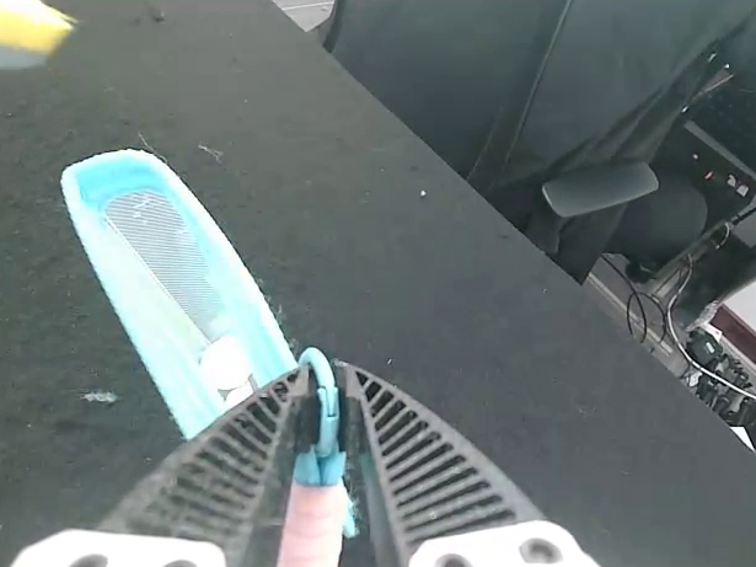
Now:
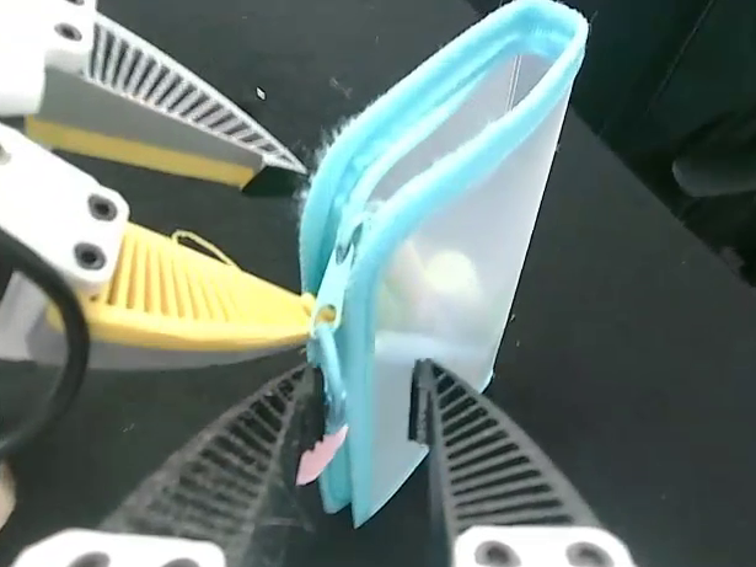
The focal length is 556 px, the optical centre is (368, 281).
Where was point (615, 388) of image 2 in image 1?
[489, 418]
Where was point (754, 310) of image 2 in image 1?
[611, 327]
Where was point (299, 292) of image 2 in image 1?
hidden
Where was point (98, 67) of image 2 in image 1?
out of view
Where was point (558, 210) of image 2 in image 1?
[429, 253]
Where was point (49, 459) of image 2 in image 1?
out of view
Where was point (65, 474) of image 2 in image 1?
out of view
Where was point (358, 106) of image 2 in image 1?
[230, 169]
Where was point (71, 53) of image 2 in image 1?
out of view
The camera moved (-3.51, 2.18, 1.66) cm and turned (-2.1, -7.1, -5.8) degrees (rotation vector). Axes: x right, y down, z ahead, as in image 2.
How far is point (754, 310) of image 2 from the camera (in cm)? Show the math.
Match in image 1: (611, 327)
Lens distortion: small
With the camera's turn undone = (611, 327) rotated by (2.1, 7.1, 5.8) degrees = (692, 338)
Shift in x = 692 − 754 = -62 px
Pixels from centre = 692 − 368 = 324 px
Depth = (focal length × move right − pixels from centre × move ahead) ÷ shift = (556 × (-3.51) − 324 × 1.66) ÷ (-62) = (-1951.56 − 537.84) ÷ (-62) = -2489.4 ÷ (-62) = 40.2 cm
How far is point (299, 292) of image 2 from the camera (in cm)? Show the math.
Match in image 1: hidden, so can't triangulate
Estimated depth ≈ 32.9 cm
